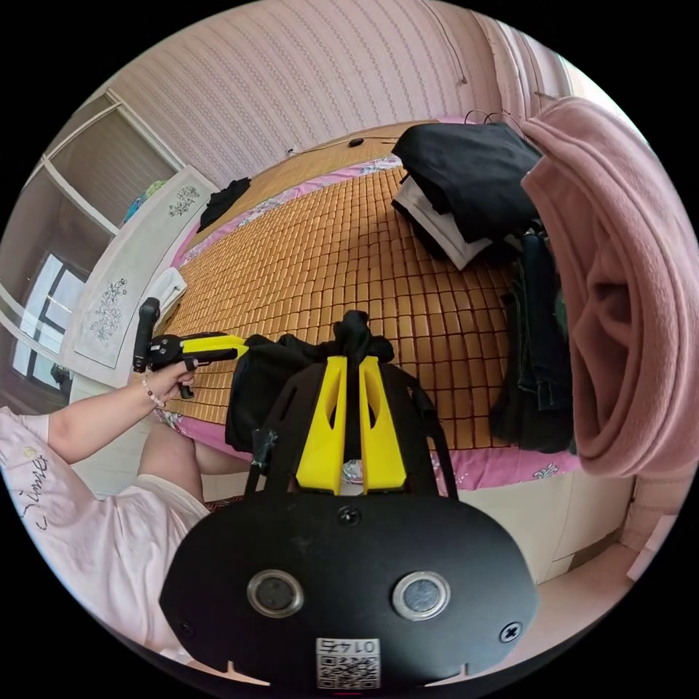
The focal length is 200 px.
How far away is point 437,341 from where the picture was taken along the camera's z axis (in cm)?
27.7

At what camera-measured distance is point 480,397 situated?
0.233 meters

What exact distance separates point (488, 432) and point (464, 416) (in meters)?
0.038

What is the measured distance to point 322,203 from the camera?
0.540 meters

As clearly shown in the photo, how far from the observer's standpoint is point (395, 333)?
30.3 cm

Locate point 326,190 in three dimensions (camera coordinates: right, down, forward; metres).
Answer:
(-0.087, -0.583, 0.577)

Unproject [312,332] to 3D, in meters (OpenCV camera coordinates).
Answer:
(-0.070, -0.044, 0.358)

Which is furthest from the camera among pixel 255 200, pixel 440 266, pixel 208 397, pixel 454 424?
pixel 255 200

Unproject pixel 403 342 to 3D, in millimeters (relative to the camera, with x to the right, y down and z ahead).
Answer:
(75, -21, 294)

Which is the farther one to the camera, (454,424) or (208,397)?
(208,397)

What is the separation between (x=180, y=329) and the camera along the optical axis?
594mm

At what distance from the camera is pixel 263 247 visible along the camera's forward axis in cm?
55.5

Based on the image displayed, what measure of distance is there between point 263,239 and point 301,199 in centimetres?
21.7

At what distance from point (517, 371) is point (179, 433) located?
2.679ft

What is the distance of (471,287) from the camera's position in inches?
11.22

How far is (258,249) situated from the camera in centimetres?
56.4

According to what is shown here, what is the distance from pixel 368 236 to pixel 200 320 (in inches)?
22.09

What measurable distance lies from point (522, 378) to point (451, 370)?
3.75 inches

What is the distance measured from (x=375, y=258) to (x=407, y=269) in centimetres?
7.2

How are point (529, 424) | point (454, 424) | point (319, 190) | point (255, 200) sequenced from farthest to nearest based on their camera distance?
point (255, 200) > point (319, 190) > point (454, 424) > point (529, 424)

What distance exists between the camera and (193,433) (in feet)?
1.397

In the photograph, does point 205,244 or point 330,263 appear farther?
point 205,244
